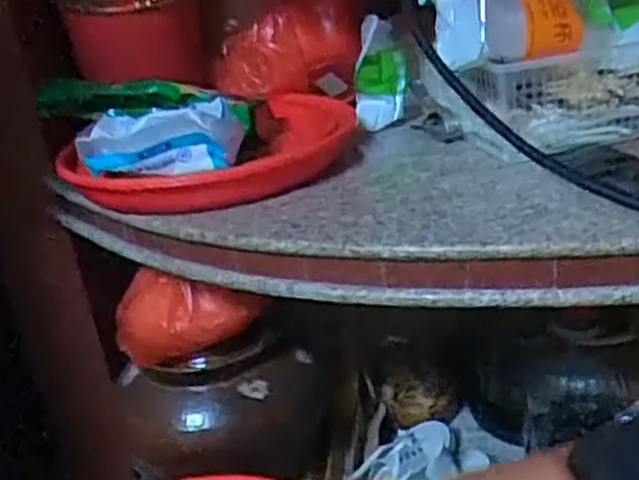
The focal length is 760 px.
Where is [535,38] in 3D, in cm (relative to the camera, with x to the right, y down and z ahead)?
(23.2, -21.7, 79.7)

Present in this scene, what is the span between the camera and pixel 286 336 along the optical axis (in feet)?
3.40

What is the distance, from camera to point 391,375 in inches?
45.07

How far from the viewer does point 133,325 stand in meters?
1.00

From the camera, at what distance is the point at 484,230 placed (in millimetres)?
670

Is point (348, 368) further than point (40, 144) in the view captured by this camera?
Yes

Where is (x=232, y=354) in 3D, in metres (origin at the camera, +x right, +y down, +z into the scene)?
(-0.115, 0.153, 1.026)

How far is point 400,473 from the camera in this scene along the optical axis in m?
1.06

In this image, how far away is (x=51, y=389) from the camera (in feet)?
3.26

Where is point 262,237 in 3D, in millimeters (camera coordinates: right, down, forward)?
(-54, -3, 724)

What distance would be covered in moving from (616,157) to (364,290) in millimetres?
360

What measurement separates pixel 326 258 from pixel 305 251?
0.073 ft

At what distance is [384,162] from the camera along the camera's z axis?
0.90 meters

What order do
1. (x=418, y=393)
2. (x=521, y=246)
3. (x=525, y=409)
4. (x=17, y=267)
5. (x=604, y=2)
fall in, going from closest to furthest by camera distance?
(x=521, y=246) → (x=604, y=2) → (x=17, y=267) → (x=525, y=409) → (x=418, y=393)

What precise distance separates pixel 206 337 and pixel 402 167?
0.34 meters

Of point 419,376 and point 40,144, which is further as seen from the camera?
point 419,376

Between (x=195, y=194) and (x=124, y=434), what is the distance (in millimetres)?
384

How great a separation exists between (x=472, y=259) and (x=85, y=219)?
476mm

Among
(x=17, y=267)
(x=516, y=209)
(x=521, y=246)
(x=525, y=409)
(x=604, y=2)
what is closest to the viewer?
(x=521, y=246)

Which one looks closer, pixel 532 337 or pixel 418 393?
pixel 532 337

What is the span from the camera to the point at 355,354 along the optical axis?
1100mm

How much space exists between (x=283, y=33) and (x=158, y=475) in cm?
60.0

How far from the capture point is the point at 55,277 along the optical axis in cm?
96.6
